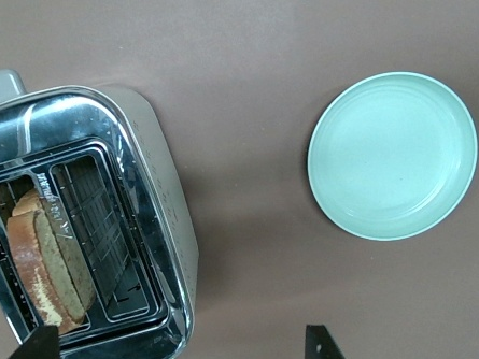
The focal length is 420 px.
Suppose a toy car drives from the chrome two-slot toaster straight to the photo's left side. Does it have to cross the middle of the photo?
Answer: No.
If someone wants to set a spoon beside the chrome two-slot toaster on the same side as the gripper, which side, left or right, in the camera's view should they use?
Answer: Right.
